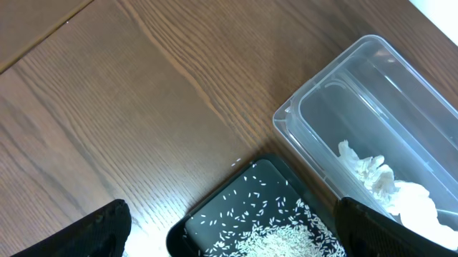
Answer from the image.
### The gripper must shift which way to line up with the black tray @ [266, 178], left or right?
Pretty sure it's right.

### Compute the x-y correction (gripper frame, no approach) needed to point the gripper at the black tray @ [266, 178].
It's 2.1 inches to the right and 5.5 inches down in the gripper's frame.

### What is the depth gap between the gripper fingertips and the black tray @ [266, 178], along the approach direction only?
The black tray @ [266, 178] is 7.8 inches ahead.

